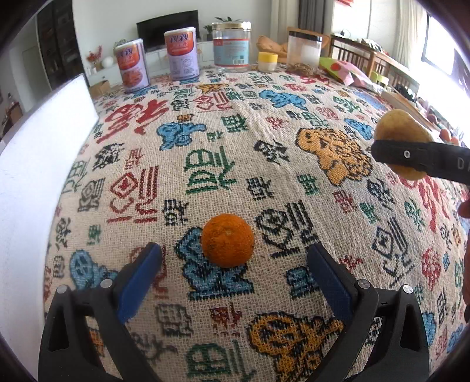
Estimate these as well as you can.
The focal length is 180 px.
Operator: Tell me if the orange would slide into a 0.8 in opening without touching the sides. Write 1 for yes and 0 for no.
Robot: 0
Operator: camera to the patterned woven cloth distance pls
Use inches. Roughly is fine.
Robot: 7
